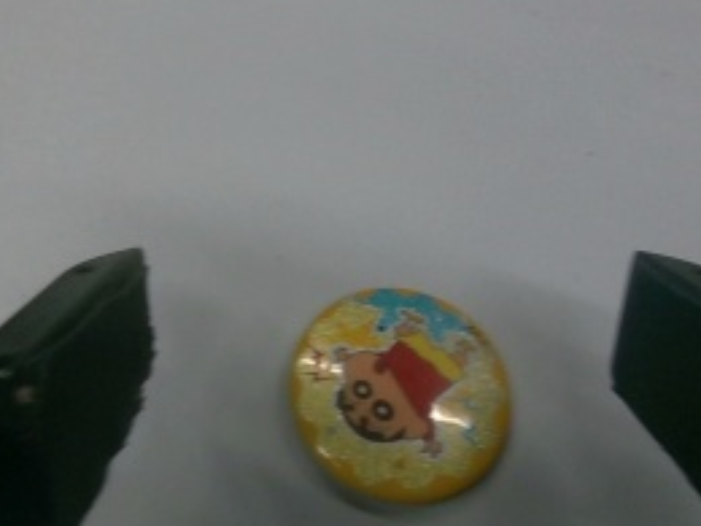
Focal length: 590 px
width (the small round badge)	1.7 in
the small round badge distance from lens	4.7 in
